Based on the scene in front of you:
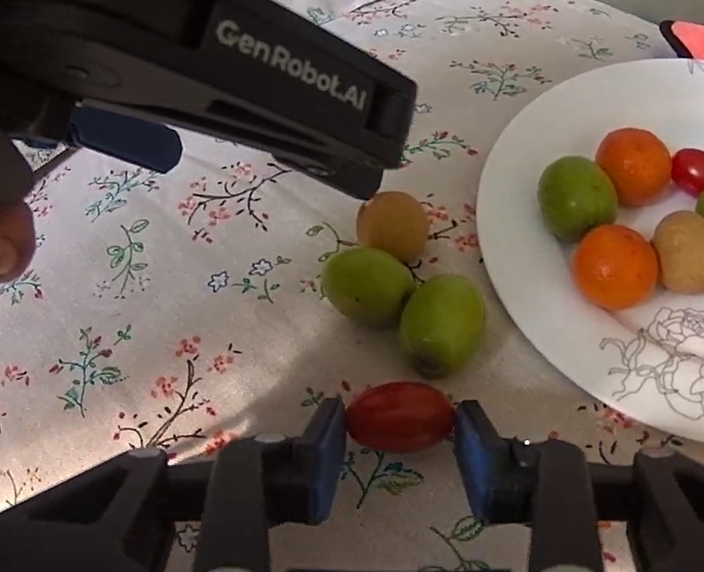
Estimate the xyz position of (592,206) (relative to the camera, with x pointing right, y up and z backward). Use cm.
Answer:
(8.7, 2.9, -19.5)

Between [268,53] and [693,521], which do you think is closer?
[693,521]

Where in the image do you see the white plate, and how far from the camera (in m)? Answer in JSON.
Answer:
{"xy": [700, 98], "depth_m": 0.238}

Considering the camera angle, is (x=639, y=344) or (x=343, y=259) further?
(x=343, y=259)

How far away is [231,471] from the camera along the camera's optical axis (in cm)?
8.4

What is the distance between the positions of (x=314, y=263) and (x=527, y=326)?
92 millimetres

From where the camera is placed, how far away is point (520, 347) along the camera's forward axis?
0.192m

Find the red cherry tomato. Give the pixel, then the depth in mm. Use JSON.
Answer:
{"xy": [400, 426], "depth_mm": 138}

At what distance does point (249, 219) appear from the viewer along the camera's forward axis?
261 mm

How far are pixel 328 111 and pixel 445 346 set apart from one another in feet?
0.314

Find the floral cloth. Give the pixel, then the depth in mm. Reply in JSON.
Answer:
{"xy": [218, 253], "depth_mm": 251}

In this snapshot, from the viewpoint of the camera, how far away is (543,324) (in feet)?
0.617

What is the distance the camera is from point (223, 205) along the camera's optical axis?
27.1 centimetres

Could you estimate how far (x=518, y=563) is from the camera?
14.8cm

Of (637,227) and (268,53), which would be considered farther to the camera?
(637,227)

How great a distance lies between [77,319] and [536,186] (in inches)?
8.29

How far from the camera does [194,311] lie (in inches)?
9.18

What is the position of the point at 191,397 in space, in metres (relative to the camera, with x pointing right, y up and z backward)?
(-0.060, -0.042, -0.207)

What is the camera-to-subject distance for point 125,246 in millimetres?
267

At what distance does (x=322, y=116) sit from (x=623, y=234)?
0.410ft
